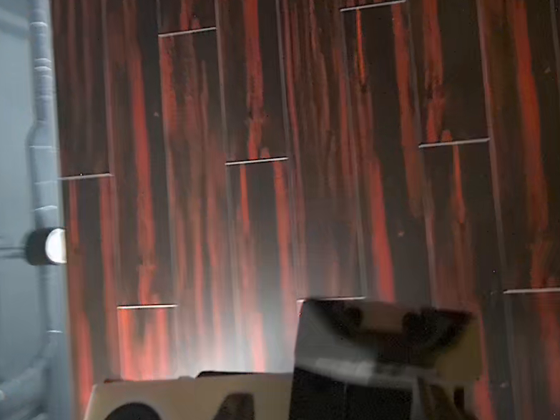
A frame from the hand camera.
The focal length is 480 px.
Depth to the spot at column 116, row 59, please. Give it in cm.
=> It's about 88.4 centimetres away.
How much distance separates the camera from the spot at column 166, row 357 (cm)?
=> Close to 91.7 centimetres.
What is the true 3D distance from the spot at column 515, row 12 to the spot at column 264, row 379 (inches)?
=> Just about 27.0 inches.
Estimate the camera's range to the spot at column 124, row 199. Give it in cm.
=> Roughly 90.7 centimetres from the viewpoint.
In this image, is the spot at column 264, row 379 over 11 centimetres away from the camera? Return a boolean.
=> True
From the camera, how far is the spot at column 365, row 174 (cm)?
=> 77.5 centimetres or so.
